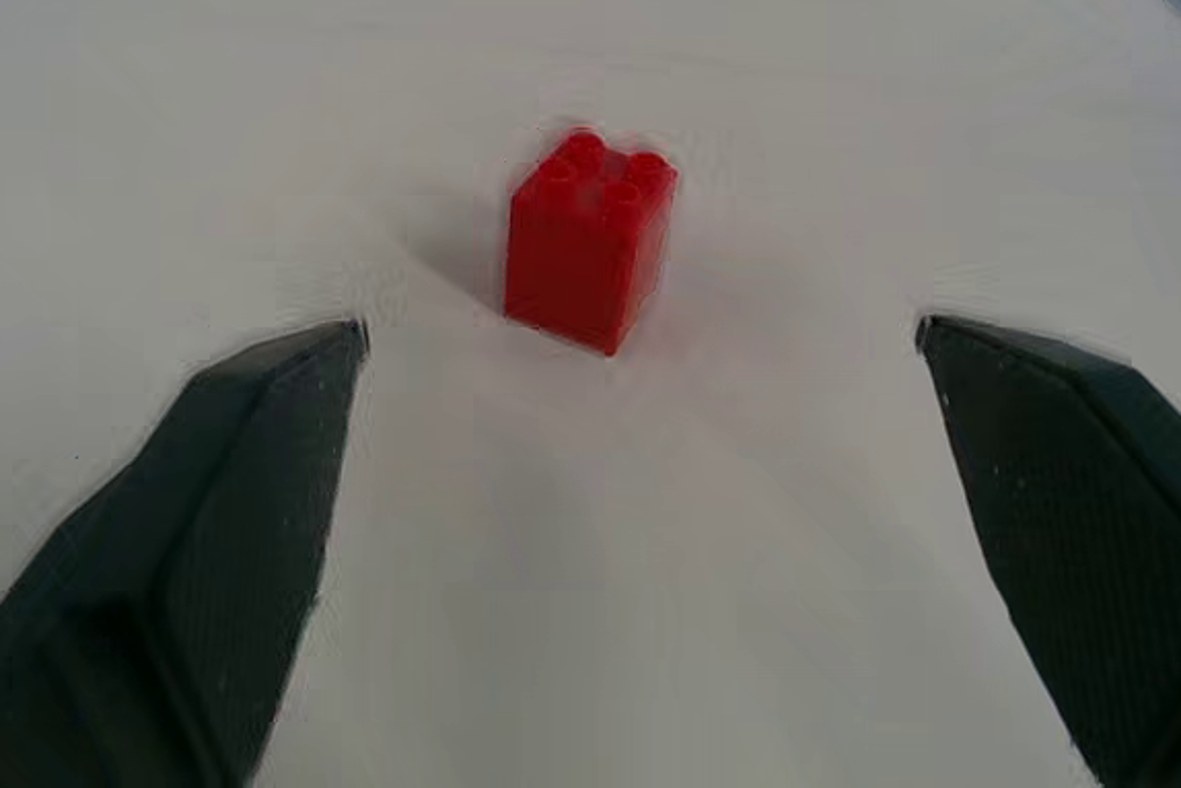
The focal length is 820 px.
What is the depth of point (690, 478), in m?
0.173
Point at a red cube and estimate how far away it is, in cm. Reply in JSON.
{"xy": [589, 241], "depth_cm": 18.2}
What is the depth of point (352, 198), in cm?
24.6
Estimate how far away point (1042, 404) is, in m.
0.077
